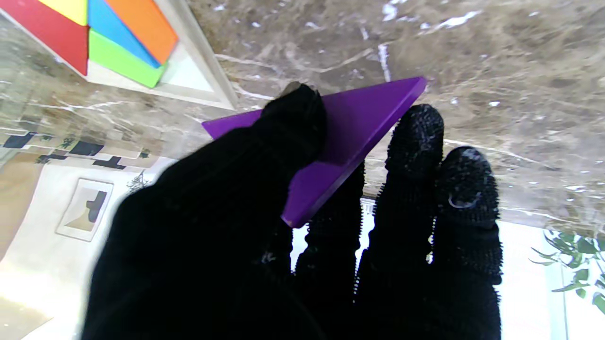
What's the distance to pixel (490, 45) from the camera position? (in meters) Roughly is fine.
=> 0.13
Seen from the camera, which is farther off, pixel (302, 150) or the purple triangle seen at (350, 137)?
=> purple triangle seen at (350, 137)
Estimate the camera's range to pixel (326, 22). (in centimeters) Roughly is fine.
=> 14
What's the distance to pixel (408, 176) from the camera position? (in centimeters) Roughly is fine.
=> 10
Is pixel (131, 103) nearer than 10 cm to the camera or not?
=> Nope.
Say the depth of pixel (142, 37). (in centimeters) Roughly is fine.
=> 17
